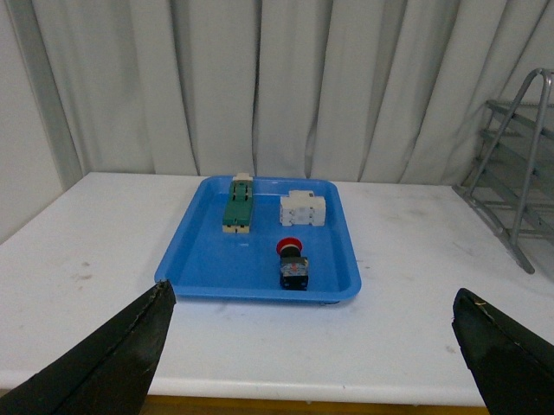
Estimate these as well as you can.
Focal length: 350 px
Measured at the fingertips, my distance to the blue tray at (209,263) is 425 millimeters.
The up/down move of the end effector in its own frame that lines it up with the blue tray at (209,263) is 250 millimeters down.
